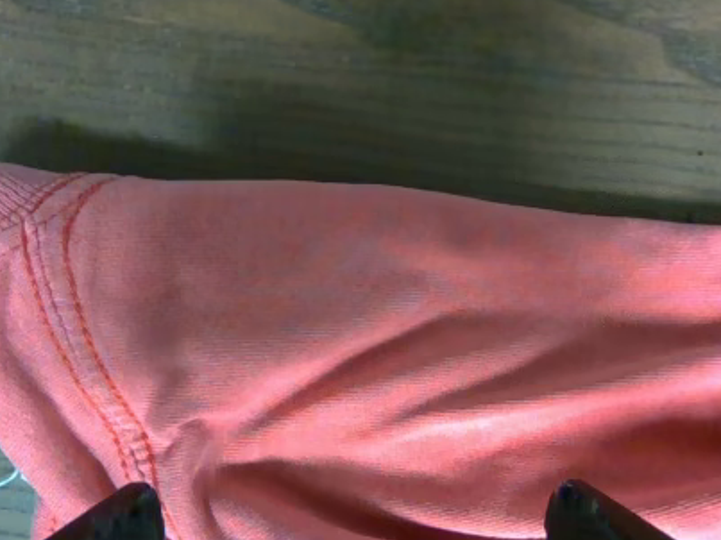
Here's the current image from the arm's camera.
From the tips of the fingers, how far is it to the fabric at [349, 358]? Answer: 2.0 inches.
